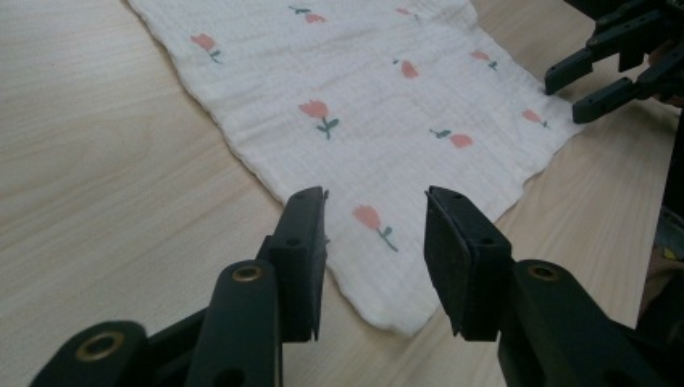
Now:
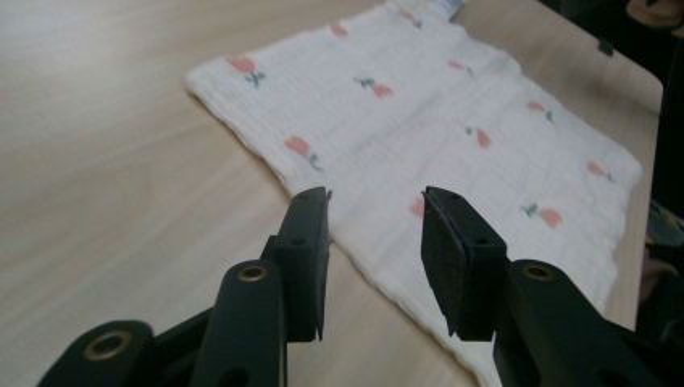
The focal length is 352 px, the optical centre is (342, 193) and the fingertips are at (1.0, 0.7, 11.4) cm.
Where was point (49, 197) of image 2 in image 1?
[51, 139]
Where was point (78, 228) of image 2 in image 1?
[76, 168]
